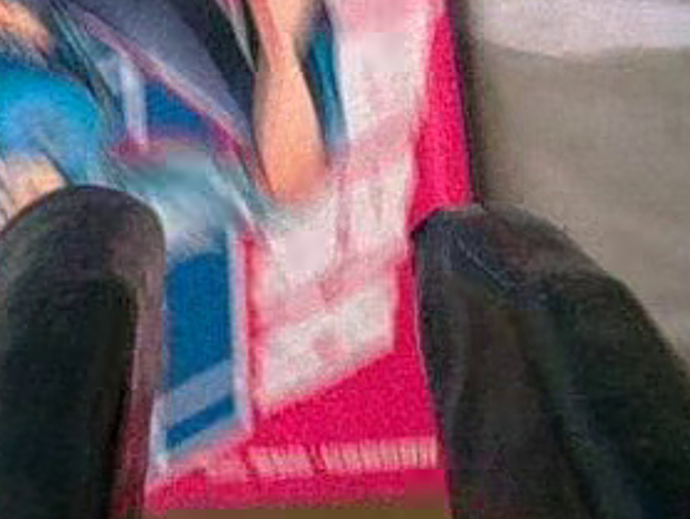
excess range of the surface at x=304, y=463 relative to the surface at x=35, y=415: 5.5 in
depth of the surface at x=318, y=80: 8.3 in
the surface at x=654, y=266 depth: 8.4 in
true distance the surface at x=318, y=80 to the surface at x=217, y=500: 3.5 in
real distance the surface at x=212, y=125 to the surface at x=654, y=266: 3.8 in
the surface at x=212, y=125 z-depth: 8.2 in
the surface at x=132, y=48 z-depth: 8.2 in
